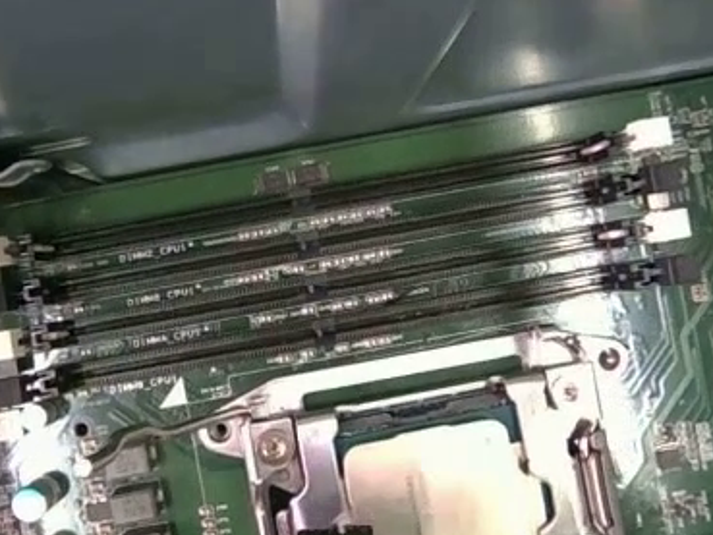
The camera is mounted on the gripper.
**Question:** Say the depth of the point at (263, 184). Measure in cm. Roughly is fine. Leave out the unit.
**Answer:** 18

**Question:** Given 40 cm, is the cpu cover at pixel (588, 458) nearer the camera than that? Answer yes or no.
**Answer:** yes

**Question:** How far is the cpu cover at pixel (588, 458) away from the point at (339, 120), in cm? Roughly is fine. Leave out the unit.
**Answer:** 10

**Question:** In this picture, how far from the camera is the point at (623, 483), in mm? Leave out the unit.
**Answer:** 188

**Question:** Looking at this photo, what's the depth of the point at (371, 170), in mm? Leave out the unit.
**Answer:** 183

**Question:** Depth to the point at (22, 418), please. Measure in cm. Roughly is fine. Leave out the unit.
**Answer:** 17

